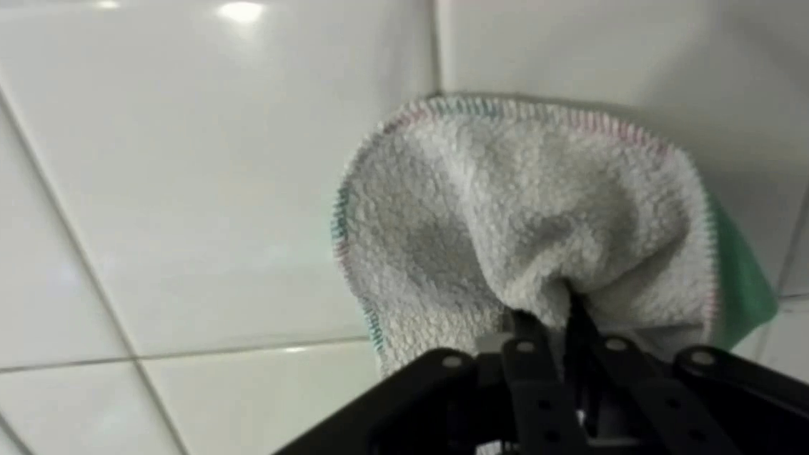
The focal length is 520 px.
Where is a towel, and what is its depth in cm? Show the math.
Position in the image: (518, 204)
Edges: (334, 241), (726, 215)
Size in the image = sqrt((726 - 334)^2 + (241 - 215)^2) = 393 px
Physical size: about 10.9 cm
Depth = focal length * physical size / size in the image = 520 * 10.9 / 393 = 14.4 cm
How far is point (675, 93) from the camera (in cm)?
14.1
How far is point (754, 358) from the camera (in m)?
0.192
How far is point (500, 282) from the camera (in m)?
0.147
